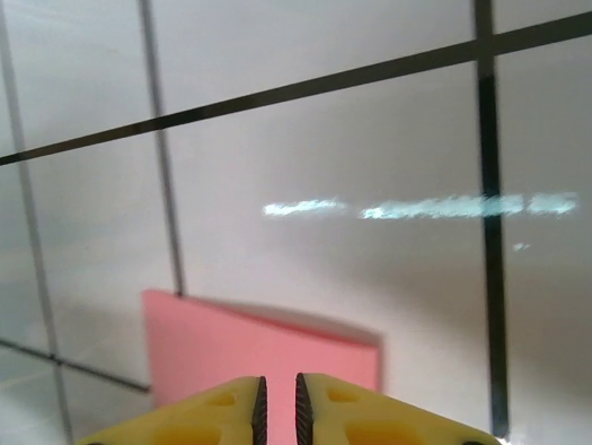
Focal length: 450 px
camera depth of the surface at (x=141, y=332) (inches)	6.6
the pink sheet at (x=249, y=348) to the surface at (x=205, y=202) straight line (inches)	1.9
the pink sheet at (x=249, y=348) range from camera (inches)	5.4
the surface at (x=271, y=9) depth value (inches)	4.6
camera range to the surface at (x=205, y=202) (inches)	5.5
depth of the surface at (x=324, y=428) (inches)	2.6
